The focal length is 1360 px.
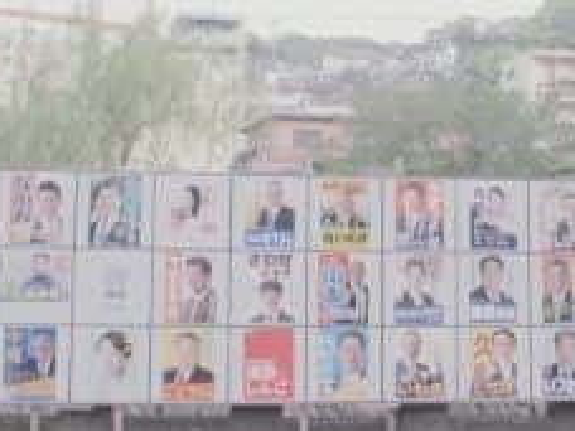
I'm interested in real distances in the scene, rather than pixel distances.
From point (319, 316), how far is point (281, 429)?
80 cm

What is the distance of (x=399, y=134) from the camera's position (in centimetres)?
4496

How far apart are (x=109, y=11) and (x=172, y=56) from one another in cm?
3425

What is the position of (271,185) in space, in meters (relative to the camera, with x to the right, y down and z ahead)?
(-0.11, -0.21, 9.28)

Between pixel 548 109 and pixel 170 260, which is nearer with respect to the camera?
pixel 170 260

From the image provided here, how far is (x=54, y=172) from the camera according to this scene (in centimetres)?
918

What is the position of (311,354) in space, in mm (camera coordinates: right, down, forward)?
(164, 920, 9144)

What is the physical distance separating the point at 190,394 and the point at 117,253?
105 cm

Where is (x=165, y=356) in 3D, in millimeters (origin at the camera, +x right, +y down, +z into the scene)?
(-793, 919, 9070)

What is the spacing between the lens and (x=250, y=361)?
911 centimetres

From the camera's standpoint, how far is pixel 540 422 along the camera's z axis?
9358mm

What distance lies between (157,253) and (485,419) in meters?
2.49

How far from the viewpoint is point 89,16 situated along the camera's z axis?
1582 inches

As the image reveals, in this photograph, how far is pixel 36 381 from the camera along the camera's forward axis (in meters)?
9.02

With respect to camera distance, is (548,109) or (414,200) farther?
(548,109)

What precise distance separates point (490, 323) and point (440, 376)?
1.64 ft

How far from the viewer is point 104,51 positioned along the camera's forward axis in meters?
38.8

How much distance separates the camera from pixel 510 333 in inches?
365

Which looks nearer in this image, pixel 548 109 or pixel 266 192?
pixel 266 192

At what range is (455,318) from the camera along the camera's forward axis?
9235 mm

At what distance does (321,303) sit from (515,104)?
119ft
